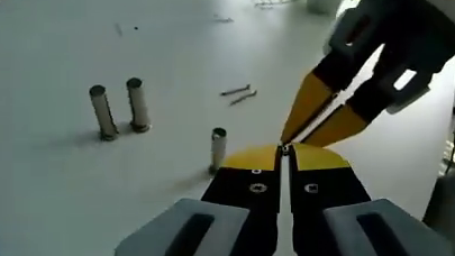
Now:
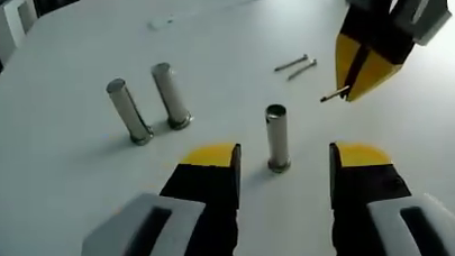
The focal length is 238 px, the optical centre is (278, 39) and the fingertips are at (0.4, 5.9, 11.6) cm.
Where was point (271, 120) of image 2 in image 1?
[215, 139]
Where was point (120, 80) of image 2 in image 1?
[101, 87]
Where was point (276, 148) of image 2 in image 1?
[215, 161]
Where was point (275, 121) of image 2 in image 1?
[218, 141]
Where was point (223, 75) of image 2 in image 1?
[179, 91]
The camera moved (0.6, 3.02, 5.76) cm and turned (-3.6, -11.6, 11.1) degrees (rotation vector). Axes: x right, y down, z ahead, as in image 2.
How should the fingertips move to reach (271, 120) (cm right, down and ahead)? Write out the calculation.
Match in image 1: (215, 139)
Lens distortion: too large to triangulate
Depth by eye ≈ 14.4 cm
Right of the camera ≈ -0.5 cm
Down from the camera ≈ 5.1 cm
Offset = (right, down, depth) - fingertips = (-0.5, 5.1, 14.4) - (0.4, 5.9, 11.6) = (-0.9, -0.8, 2.8) cm
Between the fingers? no
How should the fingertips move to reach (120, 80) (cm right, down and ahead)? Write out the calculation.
Match in image 1: (101, 87)
Lens distortion: too large to triangulate
Depth by eye ≈ 16.8 cm
Right of the camera ≈ -13.5 cm
Down from the camera ≈ 3.5 cm
Offset = (right, down, depth) - fingertips = (-13.5, 3.5, 16.8) - (0.4, 5.9, 11.6) = (-13.9, -2.4, 5.2) cm
Between the fingers? no
